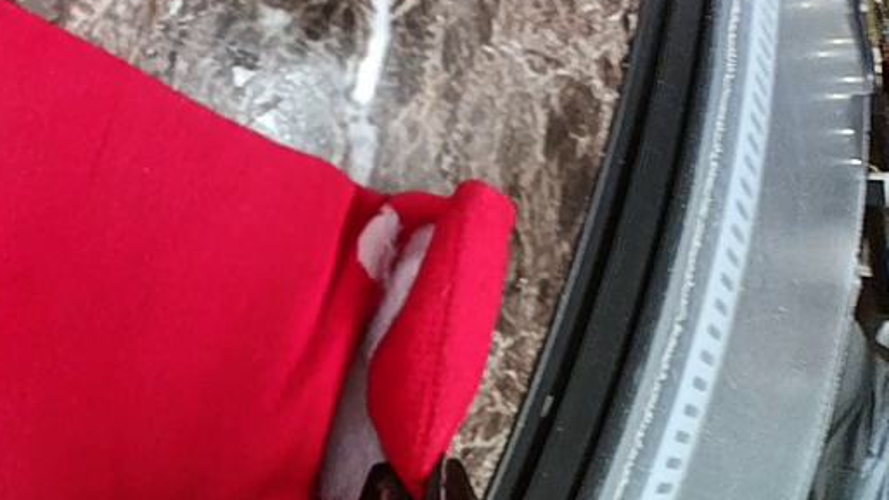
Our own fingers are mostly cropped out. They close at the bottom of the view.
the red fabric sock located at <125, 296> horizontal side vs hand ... Left.
